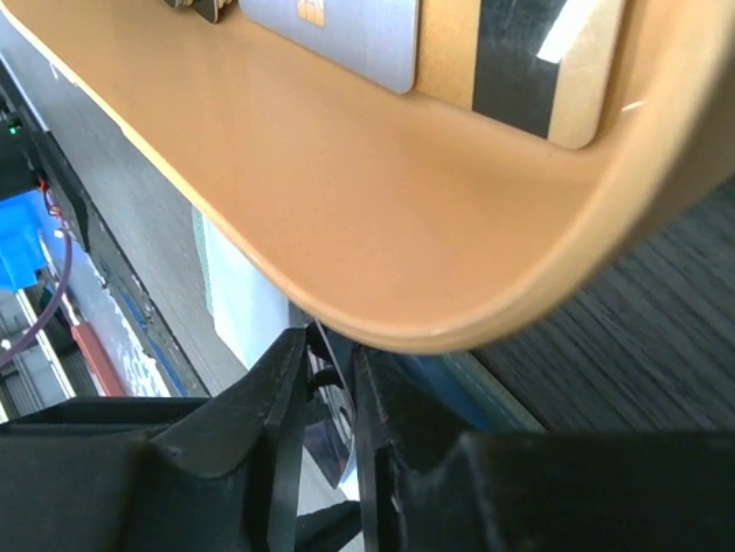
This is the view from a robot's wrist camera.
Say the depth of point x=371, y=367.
0.114 metres
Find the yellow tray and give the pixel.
x=342, y=208
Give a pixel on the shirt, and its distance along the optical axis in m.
No shirt in this image
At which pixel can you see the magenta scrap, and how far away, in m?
Not found
